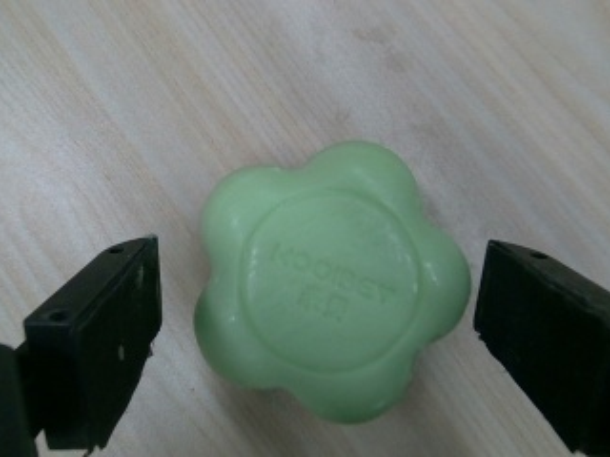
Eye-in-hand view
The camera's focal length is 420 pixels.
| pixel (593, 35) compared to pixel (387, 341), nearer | pixel (387, 341) |
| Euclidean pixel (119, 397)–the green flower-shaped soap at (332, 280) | 47mm |
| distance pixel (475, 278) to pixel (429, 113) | 52mm |
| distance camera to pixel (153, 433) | 120mm |
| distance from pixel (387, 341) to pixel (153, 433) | 78mm |
